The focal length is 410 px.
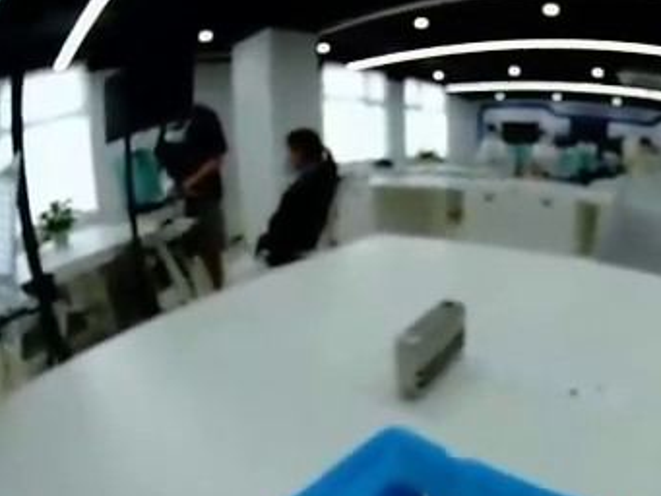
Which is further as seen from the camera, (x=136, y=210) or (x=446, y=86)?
(x=446, y=86)

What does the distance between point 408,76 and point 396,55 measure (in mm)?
1011

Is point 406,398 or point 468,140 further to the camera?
point 468,140

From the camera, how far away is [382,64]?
18.385 feet

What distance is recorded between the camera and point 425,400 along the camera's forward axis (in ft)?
1.289

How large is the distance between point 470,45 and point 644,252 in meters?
3.956

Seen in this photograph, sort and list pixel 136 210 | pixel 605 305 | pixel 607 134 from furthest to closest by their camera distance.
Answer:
1. pixel 607 134
2. pixel 136 210
3. pixel 605 305

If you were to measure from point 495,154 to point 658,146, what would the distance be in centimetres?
223.9

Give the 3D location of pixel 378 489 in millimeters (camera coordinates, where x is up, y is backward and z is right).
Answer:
(-179, -268, 30)

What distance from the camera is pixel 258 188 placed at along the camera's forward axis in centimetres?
410.2

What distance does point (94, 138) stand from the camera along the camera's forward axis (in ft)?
12.410

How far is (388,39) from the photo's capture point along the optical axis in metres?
4.693

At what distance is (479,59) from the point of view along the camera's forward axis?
5.128m

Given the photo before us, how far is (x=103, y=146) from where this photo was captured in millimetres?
3863

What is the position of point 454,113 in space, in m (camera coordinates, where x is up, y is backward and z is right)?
(2.104, -5.811, 1.758)

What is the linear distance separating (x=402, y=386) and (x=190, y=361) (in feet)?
1.015

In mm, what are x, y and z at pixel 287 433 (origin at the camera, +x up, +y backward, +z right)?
(-175, -368, -47)

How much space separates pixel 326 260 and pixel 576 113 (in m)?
5.319

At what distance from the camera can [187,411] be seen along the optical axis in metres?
0.421

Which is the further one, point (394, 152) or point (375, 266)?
point (394, 152)

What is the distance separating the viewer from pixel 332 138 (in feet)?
17.291

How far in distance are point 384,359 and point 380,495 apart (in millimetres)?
230

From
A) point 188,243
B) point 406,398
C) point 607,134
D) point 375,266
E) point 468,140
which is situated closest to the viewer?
point 406,398
